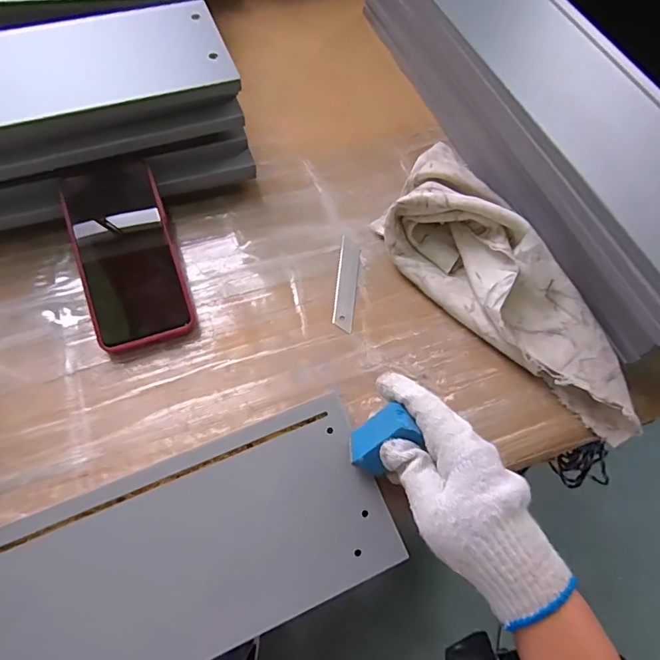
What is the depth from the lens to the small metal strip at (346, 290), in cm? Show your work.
Edge pixels: (352, 240), (342, 329)
Physical size across the view: about 8.5 cm
Size in pixels = sqrt((352 - 342)^2 + (329 - 240)^2) = 90 px
Focal length: about 460 px
Depth = focal length * physical size / size in pixels = 460 * 8.5 / 90 = 43.4 cm
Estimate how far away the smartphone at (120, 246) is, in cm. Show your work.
Edge pixels: (103, 166), (151, 344)
Physical size across the view: about 16.0 cm
Size in pixels = sqrt((151 - 103)^2 + (344 - 166)^2) = 184 px
Depth = focal length * physical size / size in pixels = 460 * 16.0 / 184 = 40.0 cm
